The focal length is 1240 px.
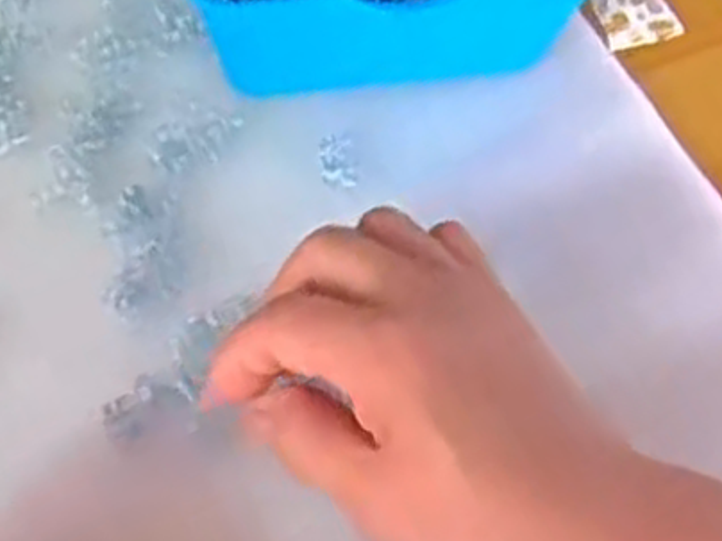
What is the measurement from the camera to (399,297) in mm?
340

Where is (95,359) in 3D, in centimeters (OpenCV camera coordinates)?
(-8.4, 2.8, 39.6)

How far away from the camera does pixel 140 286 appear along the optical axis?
408 millimetres

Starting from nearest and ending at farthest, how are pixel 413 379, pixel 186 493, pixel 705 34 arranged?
pixel 413 379
pixel 186 493
pixel 705 34

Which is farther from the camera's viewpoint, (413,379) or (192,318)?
(192,318)

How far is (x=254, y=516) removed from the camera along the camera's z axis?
14.96 inches

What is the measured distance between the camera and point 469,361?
330mm

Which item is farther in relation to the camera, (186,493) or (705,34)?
(705,34)

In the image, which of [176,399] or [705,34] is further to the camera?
[705,34]

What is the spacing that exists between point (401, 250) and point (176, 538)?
111mm

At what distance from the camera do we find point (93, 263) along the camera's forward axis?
0.41 m

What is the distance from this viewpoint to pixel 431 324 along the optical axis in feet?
1.10

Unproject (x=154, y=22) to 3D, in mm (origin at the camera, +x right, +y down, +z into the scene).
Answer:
(-78, -94, 464)

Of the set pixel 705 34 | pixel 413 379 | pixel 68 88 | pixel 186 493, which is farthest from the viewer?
pixel 705 34

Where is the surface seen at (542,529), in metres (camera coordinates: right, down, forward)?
(0.046, 0.065, 0.320)

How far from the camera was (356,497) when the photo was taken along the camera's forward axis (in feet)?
1.10

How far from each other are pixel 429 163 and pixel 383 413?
0.14 meters

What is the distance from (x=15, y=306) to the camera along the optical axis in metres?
0.40

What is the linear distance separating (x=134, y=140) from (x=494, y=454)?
7.39 inches

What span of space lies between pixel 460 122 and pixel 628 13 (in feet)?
0.31

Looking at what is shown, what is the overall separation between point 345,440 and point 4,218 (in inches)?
6.09

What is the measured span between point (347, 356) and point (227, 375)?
0.161 feet

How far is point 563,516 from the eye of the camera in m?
0.32
